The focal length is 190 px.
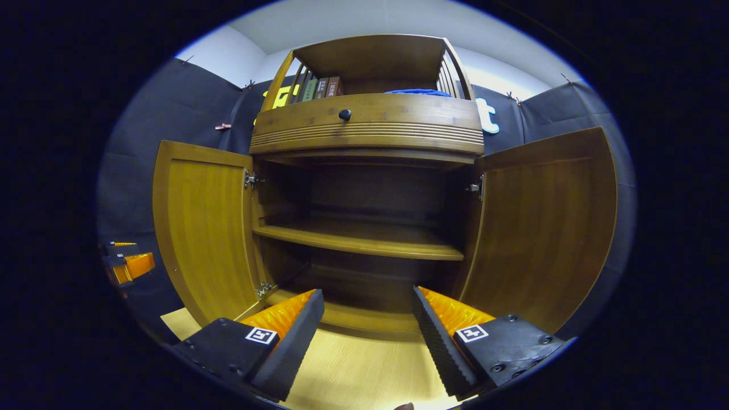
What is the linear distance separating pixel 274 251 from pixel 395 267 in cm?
51.1

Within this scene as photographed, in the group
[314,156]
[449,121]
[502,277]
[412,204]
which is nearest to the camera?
[502,277]

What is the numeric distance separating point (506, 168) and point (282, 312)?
1.124 feet

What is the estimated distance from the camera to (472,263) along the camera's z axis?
1.031 feet

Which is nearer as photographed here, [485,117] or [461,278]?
[461,278]

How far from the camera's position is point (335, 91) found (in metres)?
0.589

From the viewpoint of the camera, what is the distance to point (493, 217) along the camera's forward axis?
0.862 feet

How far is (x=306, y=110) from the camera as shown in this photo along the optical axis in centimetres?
37.3

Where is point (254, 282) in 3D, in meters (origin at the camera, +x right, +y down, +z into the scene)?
(-0.353, 0.264, 0.461)

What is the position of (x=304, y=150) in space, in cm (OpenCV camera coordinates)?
(-14.6, -16.1, 39.7)

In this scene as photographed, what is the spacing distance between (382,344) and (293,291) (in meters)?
0.394

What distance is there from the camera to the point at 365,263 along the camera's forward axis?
0.787 m

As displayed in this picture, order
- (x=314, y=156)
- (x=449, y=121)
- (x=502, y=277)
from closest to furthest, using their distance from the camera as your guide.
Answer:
(x=502, y=277) < (x=449, y=121) < (x=314, y=156)

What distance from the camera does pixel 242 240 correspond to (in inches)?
16.59

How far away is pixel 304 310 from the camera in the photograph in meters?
0.106

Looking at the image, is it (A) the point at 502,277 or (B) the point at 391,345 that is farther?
(B) the point at 391,345

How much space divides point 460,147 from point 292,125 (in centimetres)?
39.1

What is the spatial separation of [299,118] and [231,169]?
22.3cm

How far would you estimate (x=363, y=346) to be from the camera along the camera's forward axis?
17.12 inches

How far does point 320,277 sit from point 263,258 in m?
0.307

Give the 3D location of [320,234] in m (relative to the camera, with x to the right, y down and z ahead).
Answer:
(-0.123, 0.079, 0.487)

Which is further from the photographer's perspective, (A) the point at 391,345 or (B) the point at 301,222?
(B) the point at 301,222

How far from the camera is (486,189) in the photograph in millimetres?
289
